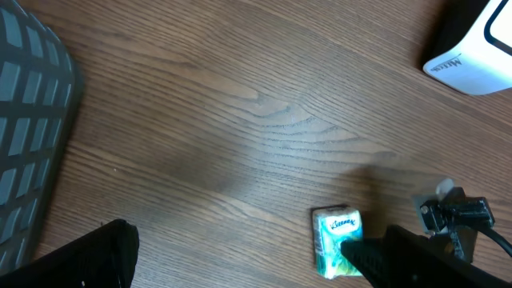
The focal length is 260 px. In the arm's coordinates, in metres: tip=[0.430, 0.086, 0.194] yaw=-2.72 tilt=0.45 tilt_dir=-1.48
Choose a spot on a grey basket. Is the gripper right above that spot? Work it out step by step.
Grey basket: at (42, 84)
Where the gripper would land: (228, 168)
Gap right in the picture ≈ -0.138 m
Gap up in the picture ≈ 0.073 m
Picture right, in the arm's axes = (cos(yaw), sin(yaw)) = (cos(-2.72), sin(-2.72)) = (-0.912, -0.409)
Picture up, in the arm's axes = (-sin(yaw), cos(yaw)) = (0.409, -0.912)
Move = gap right · picture right + gap up · picture up = -0.138 · (-0.912, -0.409) + 0.073 · (0.409, -0.912) = (0.156, -0.010) m
Target = tip + move = (0.430, 0.086) + (0.156, -0.010) = (0.586, 0.076) m
Distance to move = √(0.156² + (-0.010)²) = 0.156 m
Lined up (within 0.02 m)? 0.156 ≥ 0.02, so no
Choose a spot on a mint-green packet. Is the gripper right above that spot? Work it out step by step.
Mint-green packet: at (337, 221)
Where the gripper would land: (228, 168)
Gap right in the picture ≈ 0.117 m
Gap up in the picture ≈ -0.056 m
Picture right, in the arm's axes = (cos(yaw), sin(yaw)) = (cos(-2.72), sin(-2.72)) = (-0.912, -0.409)
Picture up, in the arm's axes = (-sin(yaw), cos(yaw)) = (0.409, -0.912)
Move = gap right · picture right + gap up · picture up = 0.117 · (-0.912, -0.409) + (-0.056) · (0.409, -0.912) = (-0.130, 0.003) m
Target = tip + move = (0.430, 0.086) + (-0.130, 0.003) = (0.300, 0.089) m
Distance to move = √((-0.130)² + 0.003²) = 0.130 m
Lined up (within 0.02 m)? 0.130 ≥ 0.02, so no
